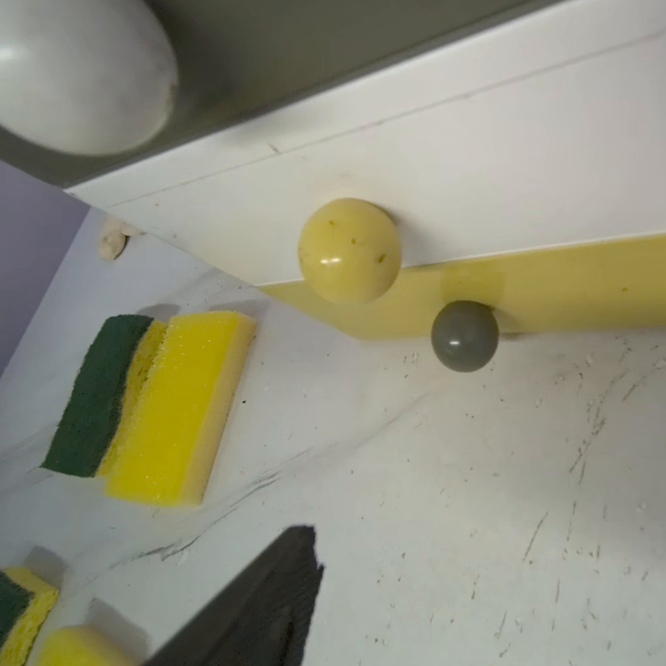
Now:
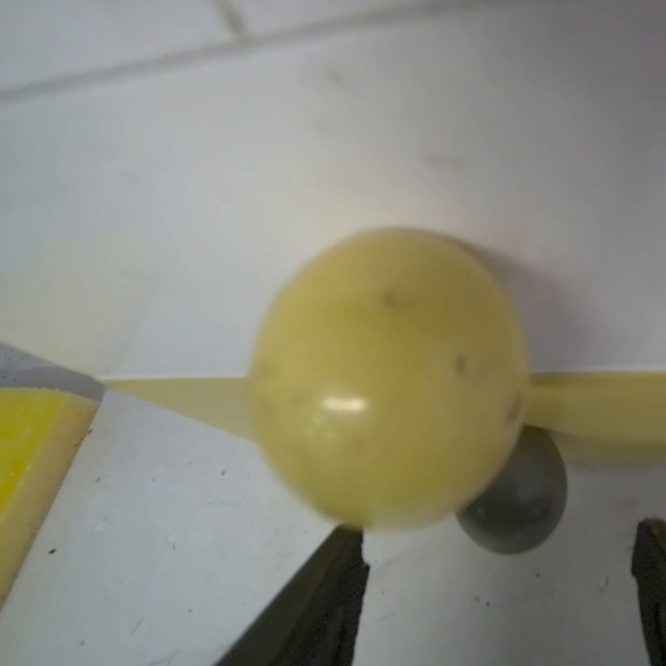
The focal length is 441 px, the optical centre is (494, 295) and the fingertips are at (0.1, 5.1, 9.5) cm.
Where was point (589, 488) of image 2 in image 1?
[534, 349]
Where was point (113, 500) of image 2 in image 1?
[272, 374]
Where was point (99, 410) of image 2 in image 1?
[258, 324]
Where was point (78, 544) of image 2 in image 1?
[256, 397]
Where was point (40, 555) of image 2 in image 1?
[238, 404]
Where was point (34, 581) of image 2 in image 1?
[237, 417]
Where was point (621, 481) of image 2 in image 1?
[555, 344]
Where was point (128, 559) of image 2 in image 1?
[282, 404]
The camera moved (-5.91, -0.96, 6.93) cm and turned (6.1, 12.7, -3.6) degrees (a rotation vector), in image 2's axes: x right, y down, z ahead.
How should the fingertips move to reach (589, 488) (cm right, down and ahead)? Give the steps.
Same point in image 1: (534, 349)
Lens distortion: small
Without the rotation = (534, 349) rotated by (-6.1, -12.7, 3.6) degrees = (431, 397)
Shift in x = 431 - 589 = -158 px
Pixels from centre = 431 - 494 = -63 px
Depth = (focal length * move right - pixels from centre * move ahead) / shift = (441 * (-5.91) - (-63) * 6.93) / (-158) = (-2606.31 - (-436.59)) / (-158) = -2169.72 / (-158) = 13.7 cm
Right of the camera ≈ 2.9 cm
Down from the camera ≈ 5.6 cm
From the fingertips = (right, down, depth) - fingertips = (2.9, 5.6, 13.7) - (0.1, 5.1, 9.5) = (2.8, 0.5, 4.2) cm
If I closed now, would that point be between the fingertips? no
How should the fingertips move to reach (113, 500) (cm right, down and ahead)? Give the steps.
Same point in image 1: (272, 374)
Lens distortion: small
Without the rotation = (272, 374) rotated by (-6.1, -12.7, 3.6) degrees = (116, 420)
Shift in y = 420 - 500 = -80 px
Pixels from centre = 420 - 295 = 125 px
Depth = (focal length * move down - pixels from centre * move ahead) / shift = (441 * (-0.96) - 125 * 6.93) / (-80) = (-423.36 - 866.25) / (-80) = -1289.61 / (-80) = 16.1 cm
Right of the camera ≈ -13.9 cm
Down from the camera ≈ 7.0 cm
From the fingertips = (right, down, depth) - fingertips = (-13.9, 7.0, 16.1) - (0.1, 5.1, 9.5) = (-14.0, 1.9, 6.6) cm
If I closed now, would that point be between the fingertips? no
